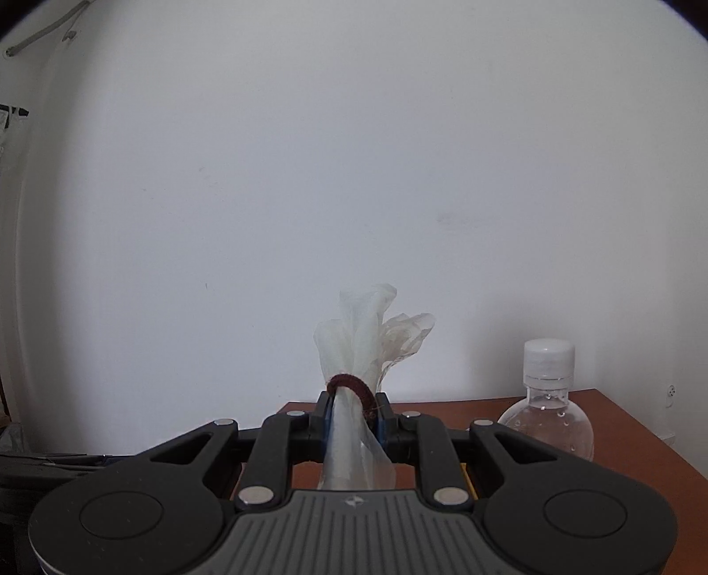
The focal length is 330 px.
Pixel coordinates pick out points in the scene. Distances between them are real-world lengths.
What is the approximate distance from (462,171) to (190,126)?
497 millimetres

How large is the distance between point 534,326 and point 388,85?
1.416 ft

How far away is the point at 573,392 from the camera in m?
0.42

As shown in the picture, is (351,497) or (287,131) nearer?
(351,497)

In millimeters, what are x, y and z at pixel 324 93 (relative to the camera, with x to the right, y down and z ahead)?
(-51, -366, 443)

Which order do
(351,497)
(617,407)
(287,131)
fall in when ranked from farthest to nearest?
(287,131) → (617,407) → (351,497)

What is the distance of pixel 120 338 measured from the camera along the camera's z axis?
56.9cm

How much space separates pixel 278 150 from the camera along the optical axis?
46.8 cm

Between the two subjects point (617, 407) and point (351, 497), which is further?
point (617, 407)

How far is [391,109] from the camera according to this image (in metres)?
0.43

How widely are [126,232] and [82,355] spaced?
344 mm

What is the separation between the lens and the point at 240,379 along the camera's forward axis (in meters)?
0.52

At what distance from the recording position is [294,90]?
45.1 centimetres

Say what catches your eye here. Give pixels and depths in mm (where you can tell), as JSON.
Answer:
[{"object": "white plastic bag", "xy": [354, 354], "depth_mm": 137}, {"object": "clear bottle", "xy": [546, 407]}]

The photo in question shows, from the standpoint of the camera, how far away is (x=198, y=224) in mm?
507

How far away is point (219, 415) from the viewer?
538 millimetres

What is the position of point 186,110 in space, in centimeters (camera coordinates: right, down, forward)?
(-33.2, -41.1, 49.0)

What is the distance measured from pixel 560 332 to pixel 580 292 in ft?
0.23
